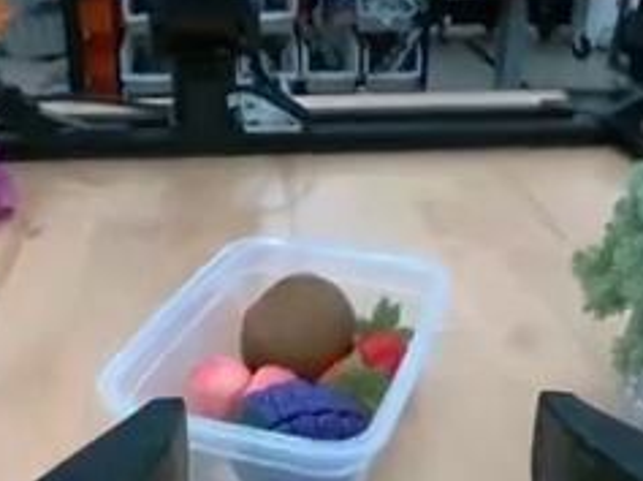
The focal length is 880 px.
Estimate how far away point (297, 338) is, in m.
0.414
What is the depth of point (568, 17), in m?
4.695
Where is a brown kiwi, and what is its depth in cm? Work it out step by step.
Position in the image: (297, 330)
Opposite edges: (246, 314), (353, 334)
Span in pixels = sqrt((353 - 246)**2 + (334 - 314)**2) = 109 px
Actual span ~ 5.3 cm
Depth = focal length * actual span / span in pixels = 880 * 5.3 / 109 = 42.8 cm
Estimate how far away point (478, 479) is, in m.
0.382
